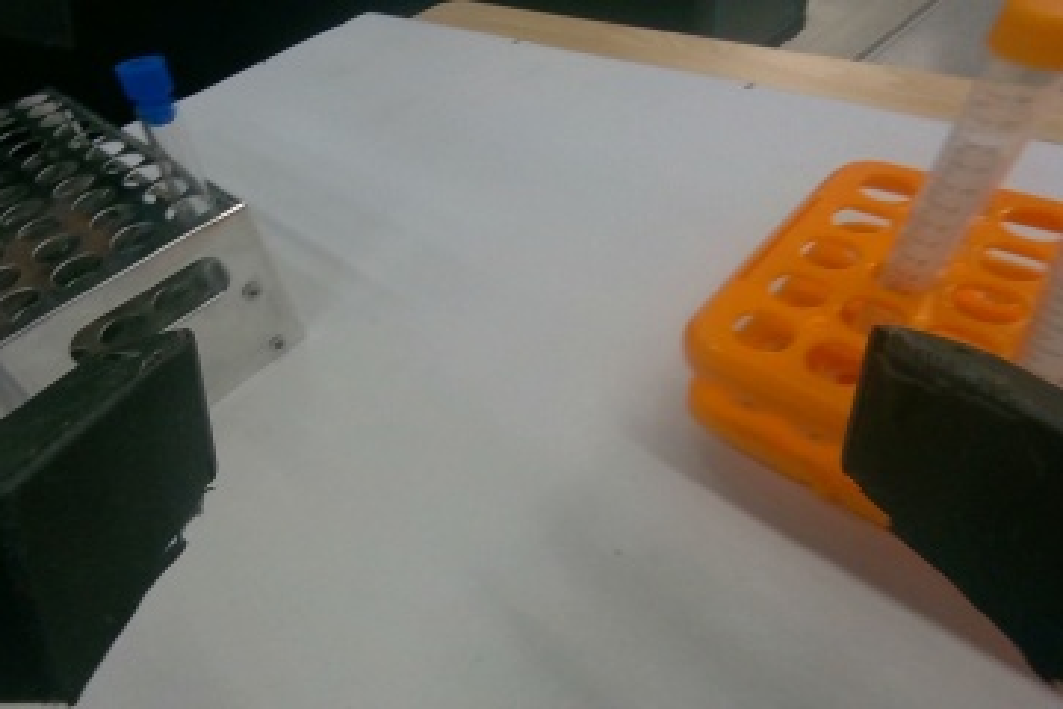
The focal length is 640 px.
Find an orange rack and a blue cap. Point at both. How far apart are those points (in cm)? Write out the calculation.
Orange rack: at (778, 329), depth ≈ 19.4 cm
Blue cap: at (143, 75), depth ≈ 21.8 cm
Difference in the image plane ≈ 22.4 cm
Depth difference = 21.8 - 19.4 = 2.4 cm
Straight-line distance = sqrt(difference in the image plane^2 + depth difference^2) = sqrt(22.4^2 + 2.4^2) = 22.5 cm
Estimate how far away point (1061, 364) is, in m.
0.133
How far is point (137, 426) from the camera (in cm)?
6.6
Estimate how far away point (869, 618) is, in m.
0.177
